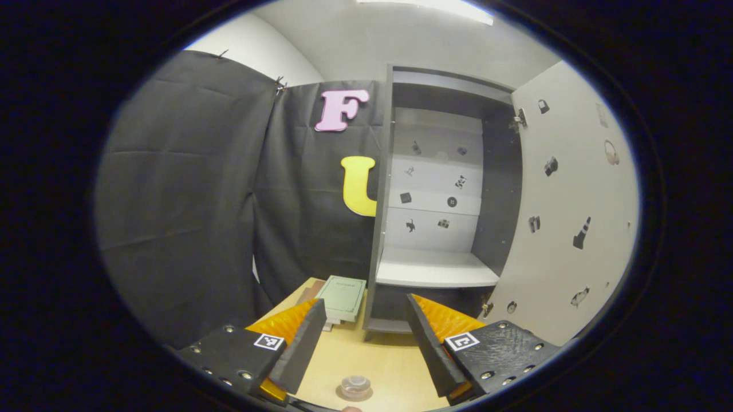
how far away is the point at (503, 162) from the camera in this shot
Give it in centimeters. No need to be exact.
46 cm
How far is the point at (359, 203) from the point at (233, 233) in centimeters? No need to be exact.
71 cm
What's the straight distance from the point at (362, 71) over to the point at (503, 162) in centimeters? No need to be exact.
255 cm
Camera distance of the point at (417, 259) in centimeters? No need to be exact.
59 cm
